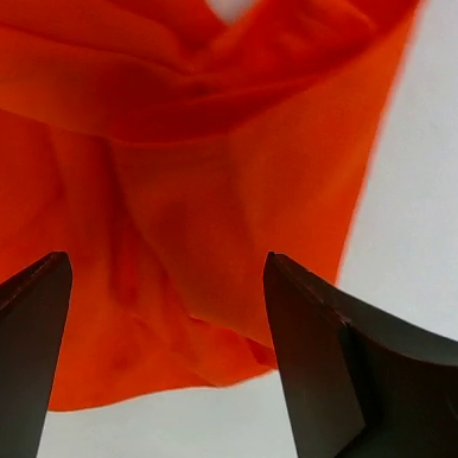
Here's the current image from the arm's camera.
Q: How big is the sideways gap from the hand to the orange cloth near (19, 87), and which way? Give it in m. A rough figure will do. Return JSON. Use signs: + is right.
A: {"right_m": -0.04}
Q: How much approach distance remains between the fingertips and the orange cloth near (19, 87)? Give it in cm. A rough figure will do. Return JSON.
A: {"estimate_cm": 3}
